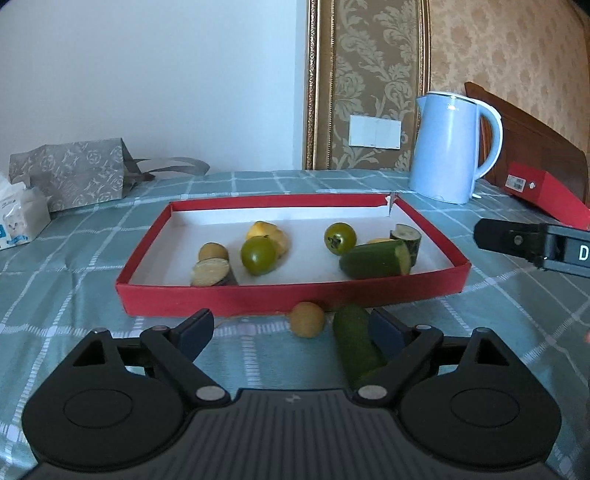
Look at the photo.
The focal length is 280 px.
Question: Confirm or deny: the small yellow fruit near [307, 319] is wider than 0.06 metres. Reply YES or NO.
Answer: NO

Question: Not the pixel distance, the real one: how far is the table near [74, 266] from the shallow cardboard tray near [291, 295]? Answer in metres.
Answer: 0.267 metres

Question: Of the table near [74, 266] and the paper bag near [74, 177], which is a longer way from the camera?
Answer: The paper bag

